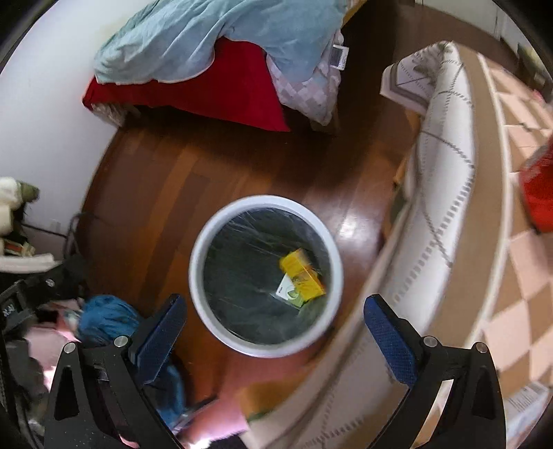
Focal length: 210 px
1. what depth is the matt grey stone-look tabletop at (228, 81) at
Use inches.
I can't spot any matt grey stone-look tabletop.
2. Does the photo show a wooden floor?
yes
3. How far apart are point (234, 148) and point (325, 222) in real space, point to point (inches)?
A straight line from point (234, 148) to point (325, 222) would be 17.3 inches long.
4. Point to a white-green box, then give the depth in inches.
(289, 294), 19.1 inches
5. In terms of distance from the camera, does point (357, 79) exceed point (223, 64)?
yes
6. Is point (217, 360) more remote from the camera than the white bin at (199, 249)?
yes
